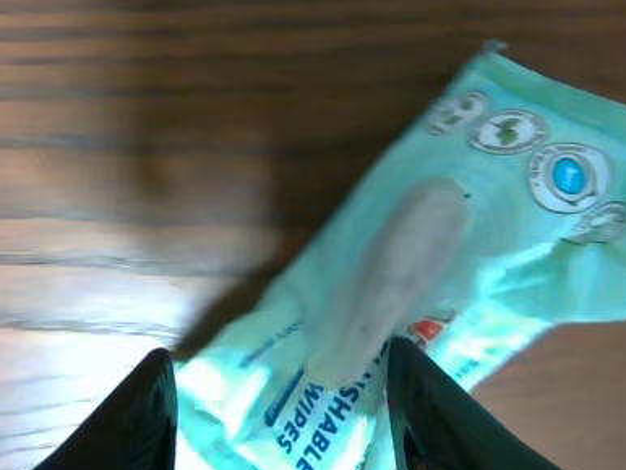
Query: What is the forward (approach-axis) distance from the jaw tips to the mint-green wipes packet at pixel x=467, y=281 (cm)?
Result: About 2.0 centimeters
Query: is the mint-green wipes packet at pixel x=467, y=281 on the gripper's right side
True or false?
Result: True
